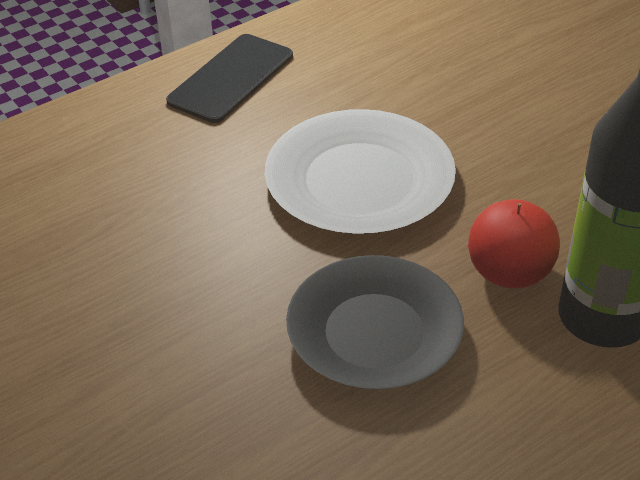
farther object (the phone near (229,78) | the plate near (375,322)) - The phone.
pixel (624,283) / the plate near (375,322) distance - 20.4 centimetres.
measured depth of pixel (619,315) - 84.2 centimetres.
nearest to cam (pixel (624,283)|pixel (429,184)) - Pixel (624,283).
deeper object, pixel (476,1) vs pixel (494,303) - Pixel (476,1).
